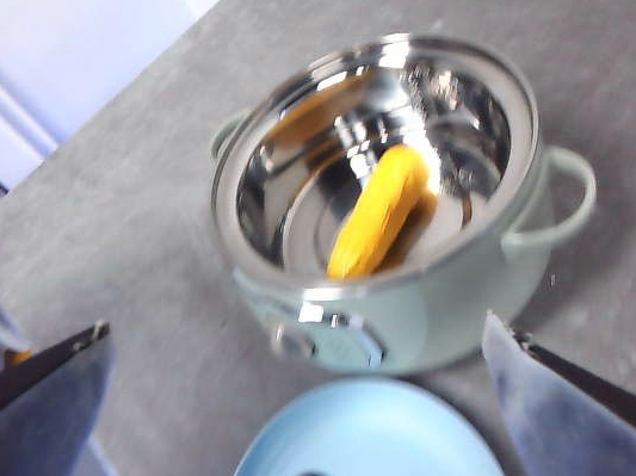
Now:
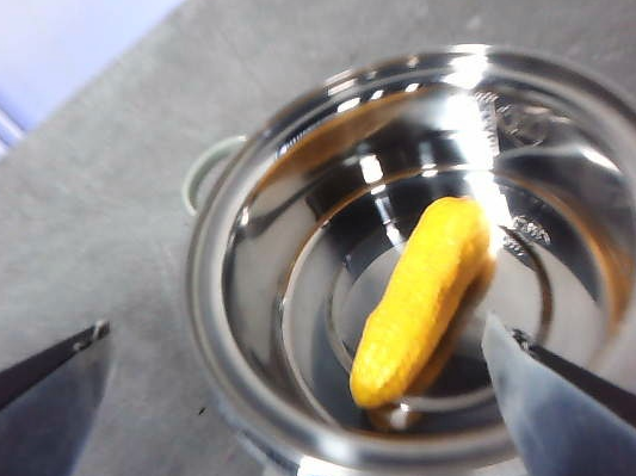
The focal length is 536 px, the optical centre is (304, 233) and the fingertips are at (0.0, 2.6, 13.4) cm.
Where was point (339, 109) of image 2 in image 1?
[319, 86]
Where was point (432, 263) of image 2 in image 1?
[383, 190]
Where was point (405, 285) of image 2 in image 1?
[364, 205]
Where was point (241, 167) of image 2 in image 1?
[251, 129]
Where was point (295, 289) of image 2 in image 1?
[292, 221]
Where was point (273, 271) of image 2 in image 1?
[277, 209]
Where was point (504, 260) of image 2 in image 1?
[442, 200]
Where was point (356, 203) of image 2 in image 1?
[337, 161]
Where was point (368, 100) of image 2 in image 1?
[339, 80]
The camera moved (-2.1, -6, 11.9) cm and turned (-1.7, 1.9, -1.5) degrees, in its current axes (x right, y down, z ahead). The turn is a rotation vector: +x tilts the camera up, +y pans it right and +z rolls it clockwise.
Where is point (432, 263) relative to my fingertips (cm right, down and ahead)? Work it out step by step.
Match in image 1: (383, 190)
Lens distortion: small
Corrected for the turn = (383, 190) rotated by (1.7, -1.9, 1.5) degrees = (366, 176)
Shift in y = 176 − 263 = -87 px
Pixels from centre = 176 − 233 = -57 px
Depth = (focal length × move down − pixels from centre × move ahead) / shift = (536 × (-6) − (-57) × 11.9) / (-87) = (-3216 − (-678.3)) / (-87) = -2537.7 / (-87) = 29.2 cm
Right of the camera = (x − centre x) × depth / focal length = (432 − 304) × 29.2 / 536 = 7.0 cm
Down from the camera = (y − centre y) × depth / focal length = (263 − 233) × 29.2 / 536 = 1.6 cm
From the fingertips = (right, down, depth) − fingertips = (7.0, 1.6, 29.2) − (0.0, 2.6, 13.4) = (7.0, -1.0, 15.8) cm
Between the fingers? no
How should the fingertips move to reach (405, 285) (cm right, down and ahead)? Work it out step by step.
Match in image 1: (364, 205)
Lens distortion: small
Corrected for the turn = (364, 205) rotated by (1.7, -1.9, 1.5) degrees = (347, 190)
Shift in y = 190 − 285 = -95 px
Pixels from centre = 190 − 233 = -43 px
Depth = (focal length × move down − pixels from centre × move ahead) / shift = (536 × (-6) − (-43) × 11.9) / (-95) = (-3216 − (-511.7)) / (-95) = -2704.3 / (-95) = 28.5 cm
Right of the camera = (x − centre x) × depth / focal length = (405 − 304) × 28.5 / 536 = 5.4 cm
Down from the camera = (y − centre y) × depth / focal length = (285 − 233) × 28.5 / 536 = 2.8 cm
From the fingertips = (right, down, depth) − fingertips = (5.4, 2.8, 28.5) − (0.0, 2.6, 13.4) = (5.4, 0.2, 15.1) cm
Between the fingers? no
